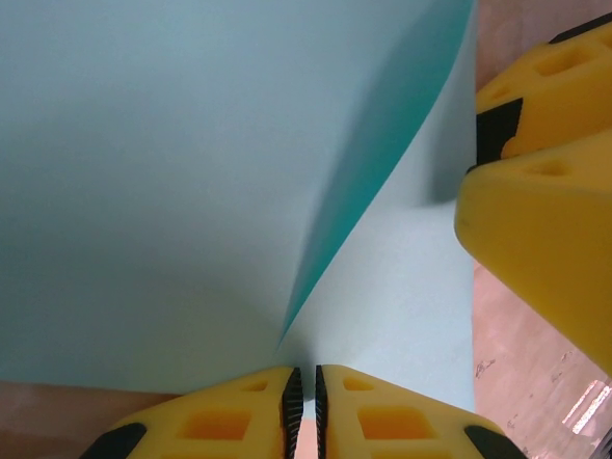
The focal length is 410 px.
In the real scene, the surface at (551, 245) and the surface at (577, 53) are separated by 2.2 inches, point to point.
The camera is separated from the surface at (169, 347) by 2.9 inches.
The surface at (120, 431) appears at a camera distance of 2.4 inches.
As for the surface at (551, 245) and the surface at (577, 53), the farther away is the surface at (577, 53).
The range from the camera to the surface at (121, 290) is 2.5 inches.
The surface at (460, 411) lies at roughly 2.7 inches from the camera.
